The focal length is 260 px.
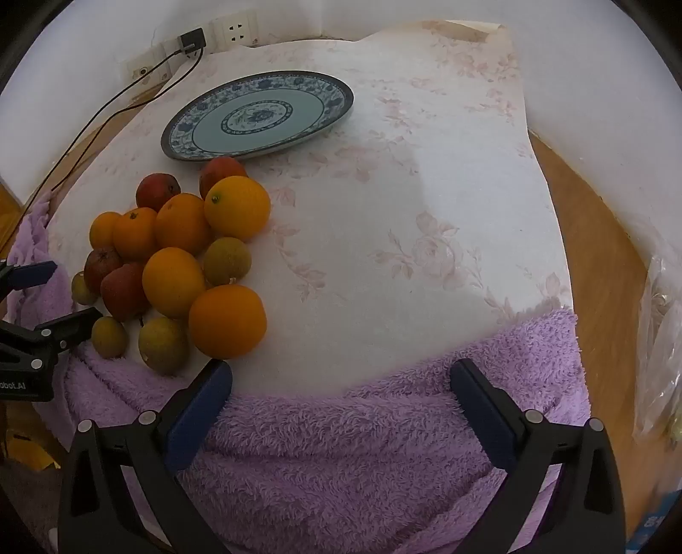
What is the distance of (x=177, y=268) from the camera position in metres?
0.10

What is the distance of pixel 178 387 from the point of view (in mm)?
96

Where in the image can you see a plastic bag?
(656,340)

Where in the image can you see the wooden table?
[596, 255]

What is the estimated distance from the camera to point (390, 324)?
4.80 inches

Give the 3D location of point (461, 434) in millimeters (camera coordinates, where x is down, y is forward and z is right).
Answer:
(64, 91, 51)

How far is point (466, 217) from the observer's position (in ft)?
0.50

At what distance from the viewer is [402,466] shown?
0.09 meters

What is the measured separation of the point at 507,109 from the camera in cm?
22.1

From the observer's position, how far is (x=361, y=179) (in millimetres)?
162

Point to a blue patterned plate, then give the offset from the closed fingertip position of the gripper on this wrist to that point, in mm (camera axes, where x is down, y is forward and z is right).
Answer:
(256, 114), offset (-194, 66, -81)

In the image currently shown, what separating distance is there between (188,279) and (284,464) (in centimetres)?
8.8

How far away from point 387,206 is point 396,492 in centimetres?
15.1

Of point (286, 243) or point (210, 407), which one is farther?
point (286, 243)

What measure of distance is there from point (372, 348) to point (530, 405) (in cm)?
8.5

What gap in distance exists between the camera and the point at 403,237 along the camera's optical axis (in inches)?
5.63

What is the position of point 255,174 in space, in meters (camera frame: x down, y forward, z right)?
(-0.077, 0.163, -0.060)

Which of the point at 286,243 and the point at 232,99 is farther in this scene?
the point at 232,99

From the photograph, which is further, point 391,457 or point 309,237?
point 309,237

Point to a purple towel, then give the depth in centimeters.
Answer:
(341, 447), 8.7 centimeters

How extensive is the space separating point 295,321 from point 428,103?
0.858 ft
